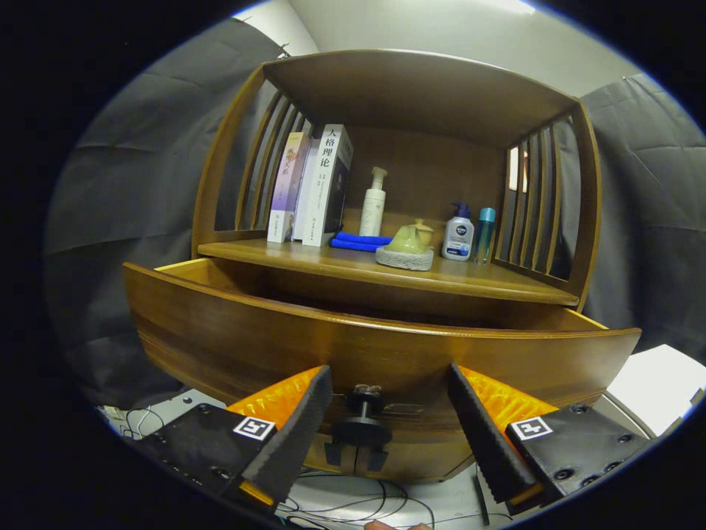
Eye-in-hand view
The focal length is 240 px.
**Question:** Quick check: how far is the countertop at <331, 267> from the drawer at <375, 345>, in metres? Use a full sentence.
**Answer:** The drawer at <375, 345> lies at a distance from the countertop at <331, 267> of about 0.134 metres.

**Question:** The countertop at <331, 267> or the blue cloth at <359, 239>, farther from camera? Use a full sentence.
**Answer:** Of the countertop at <331, 267> and the blue cloth at <359, 239>, the one farther from the camera is the blue cloth.

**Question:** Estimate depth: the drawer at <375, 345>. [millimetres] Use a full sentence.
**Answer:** The drawer at <375, 345> lies at roughly 134 millimetres from the camera.

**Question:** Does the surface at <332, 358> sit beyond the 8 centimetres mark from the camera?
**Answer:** Yes.

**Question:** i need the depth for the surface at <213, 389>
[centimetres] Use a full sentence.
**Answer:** The range from the camera to the surface at <213, 389> is 16.2 centimetres.

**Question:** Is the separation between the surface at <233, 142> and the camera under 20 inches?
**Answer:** Yes.

